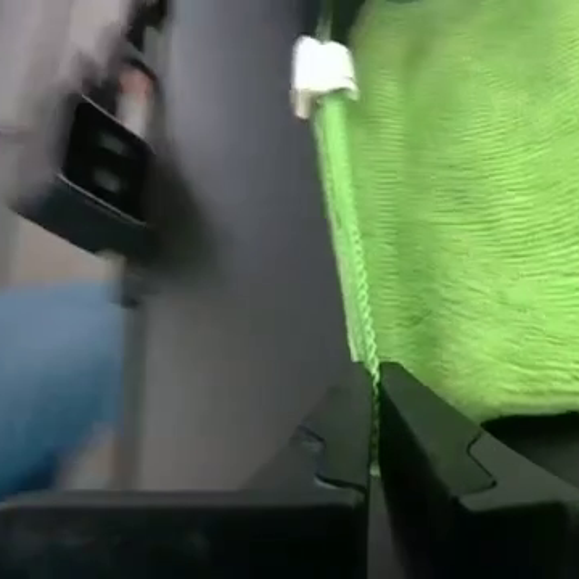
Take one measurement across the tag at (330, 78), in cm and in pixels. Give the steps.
True size ~ 2.0 cm
Opposite edges: (291, 78), (354, 78)
Size in pixels = 354 - 291 = 63 px
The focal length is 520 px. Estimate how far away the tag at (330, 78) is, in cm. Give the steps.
Distance = focal length * true size / size in pixels = 520 * 2.0 / 63 = 16.5 cm
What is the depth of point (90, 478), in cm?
17.7
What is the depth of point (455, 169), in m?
0.145
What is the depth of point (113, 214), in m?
0.194
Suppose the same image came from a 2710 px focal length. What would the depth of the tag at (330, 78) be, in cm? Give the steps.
Distance = focal length * true size / size in pixels = 2710 * 2.0 / 63 = 86.0 cm
